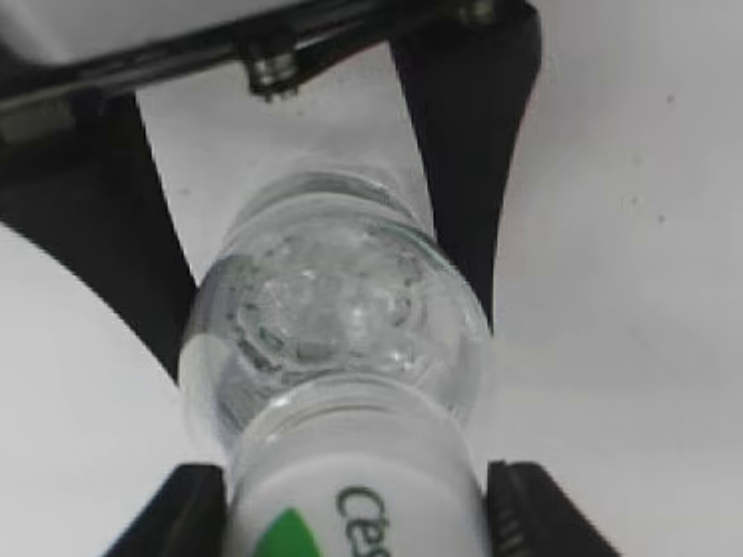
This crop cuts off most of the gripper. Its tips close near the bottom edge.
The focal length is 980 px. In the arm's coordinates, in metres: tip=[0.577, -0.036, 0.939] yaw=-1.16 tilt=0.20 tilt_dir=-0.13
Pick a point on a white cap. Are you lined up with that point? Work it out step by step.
White cap: at (356, 552)
Where the gripper would land: (358, 539)
Gap right in the picture ≈ -0.002 m
Gap up in the picture ≈ 0.007 m
Picture right, in the arm's axes = (cos(yaw), sin(yaw)) = (cos(-1.16), sin(-1.16)) = (0.399, -0.917)
Picture up, in the arm's axes = (-sin(yaw), cos(yaw)) = (0.917, 0.399)
Move = gap right · picture right + gap up · picture up = -0.002 · (0.399, -0.917) + 0.007 · (0.917, 0.399) = (0.006, 0.005) m
New position = tip + move = (0.577, -0.036) + (0.006, 0.005) = (0.583, -0.031) m
Distance to move = √(0.006² + 0.005²) = 0.008 m
Lined up (within 0.02 m)? 0.008 < 0.02, so yes
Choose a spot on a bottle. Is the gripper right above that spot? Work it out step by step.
Bottle: at (334, 356)
Where the gripper would land: (358, 539)
Gap right in the picture ≈ 0.001 m
Gap up in the picture ≈ 0.013 m
Picture right, in the arm's axes = (cos(yaw), sin(yaw)) = (cos(-1.16), sin(-1.16)) = (0.399, -0.917)
Picture up, in the arm's axes = (-sin(yaw), cos(yaw)) = (0.917, 0.399)
Move = gap right · picture right + gap up · picture up = 0.001 · (0.399, -0.917) + 0.013 · (0.917, 0.399) = (0.012, 0.004) m
New position = tip + move = (0.577, -0.036) + (0.012, 0.004) = (0.589, -0.032) m
Distance to move = √(0.012² + 0.004²) = 0.013 m
Lined up (within 0.02 m)? 0.013 < 0.02, so yes
